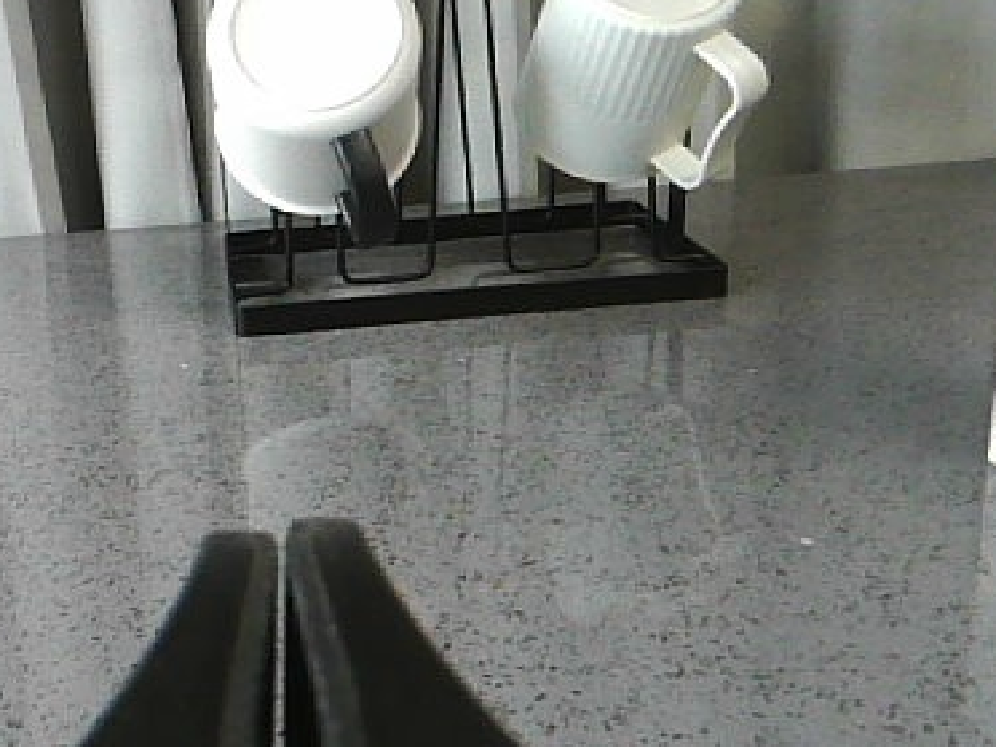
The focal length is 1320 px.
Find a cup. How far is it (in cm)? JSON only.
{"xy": [625, 52], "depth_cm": 53.3}
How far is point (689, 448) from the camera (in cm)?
45.0
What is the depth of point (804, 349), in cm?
53.2
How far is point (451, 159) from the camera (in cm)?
73.7
